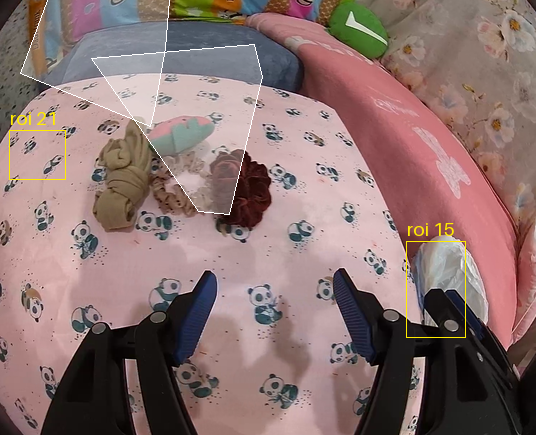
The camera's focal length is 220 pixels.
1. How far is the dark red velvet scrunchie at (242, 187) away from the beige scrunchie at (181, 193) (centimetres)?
Somewhere around 6cm.
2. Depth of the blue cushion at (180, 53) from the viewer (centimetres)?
Roughly 40cm.
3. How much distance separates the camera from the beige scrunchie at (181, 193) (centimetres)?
The camera is 19cm from the beige scrunchie at (181, 193).
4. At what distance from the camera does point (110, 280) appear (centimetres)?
I'd say 15cm.
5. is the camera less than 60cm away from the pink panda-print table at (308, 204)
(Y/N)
Y.
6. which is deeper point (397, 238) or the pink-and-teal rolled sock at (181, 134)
My answer is point (397, 238).
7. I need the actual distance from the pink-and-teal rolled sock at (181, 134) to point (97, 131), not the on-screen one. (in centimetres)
It's about 15cm.
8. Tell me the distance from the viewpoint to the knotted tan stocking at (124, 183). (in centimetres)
Close to 16cm.
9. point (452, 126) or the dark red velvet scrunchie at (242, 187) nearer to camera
Looks like the dark red velvet scrunchie at (242, 187).
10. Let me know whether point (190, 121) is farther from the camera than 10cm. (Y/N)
Y.
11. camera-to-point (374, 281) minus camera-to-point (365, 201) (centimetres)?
My estimate is -6cm.
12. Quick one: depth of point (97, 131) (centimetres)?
It's roughly 21cm from the lens.
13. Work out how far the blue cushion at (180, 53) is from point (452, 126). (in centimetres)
Roughly 115cm in a straight line.
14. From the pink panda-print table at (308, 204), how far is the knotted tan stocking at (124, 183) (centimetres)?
roughly 20cm
